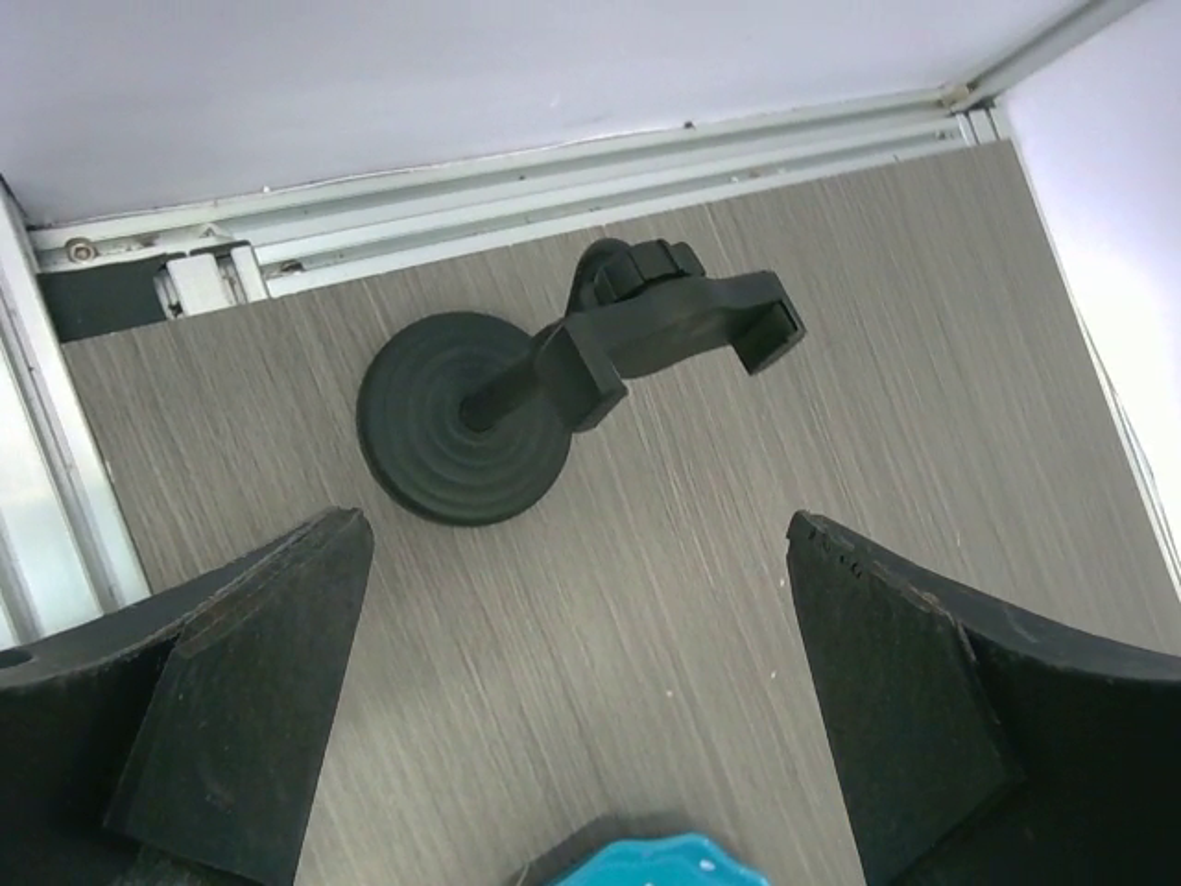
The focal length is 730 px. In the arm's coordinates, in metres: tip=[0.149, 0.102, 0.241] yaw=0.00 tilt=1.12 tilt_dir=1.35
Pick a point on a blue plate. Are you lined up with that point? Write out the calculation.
Blue plate: pixel (687, 859)
Where the gripper would land if lowered vertically: (388, 565)
Gap right in the image ≈ 0.156 m
Gap up in the image ≈ -0.151 m
Image right, in the arm's axes = (cos(yaw), sin(yaw)) = (cos(0.00), sin(0.00)) = (1.000, 0.000)
Image up, in the arm's axes = (-sin(yaw), cos(yaw)) = (0.000, 1.000)
Move = gap right × image right + gap up × image up = 0.156 × (1.000, 0.000) + (-0.151) × (0.000, 1.000) = (0.156, -0.151) m
Target = tip + move = (0.149, 0.102) + (0.156, -0.151) = (0.305, -0.049) m
Distance to move = √(0.156² + (-0.151)²) = 0.217 m
Lined up (within 0.02 m)? 0.217 ≥ 0.02, so no
